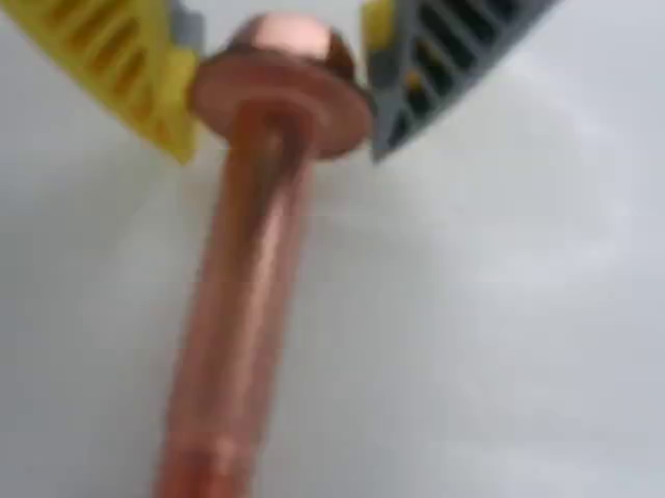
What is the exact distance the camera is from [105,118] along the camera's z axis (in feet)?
0.43

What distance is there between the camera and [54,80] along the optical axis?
127 millimetres

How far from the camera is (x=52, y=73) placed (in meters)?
0.13

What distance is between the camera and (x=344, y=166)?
0.441ft

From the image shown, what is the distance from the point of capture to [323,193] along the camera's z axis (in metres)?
0.14

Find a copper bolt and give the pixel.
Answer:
(250, 312)
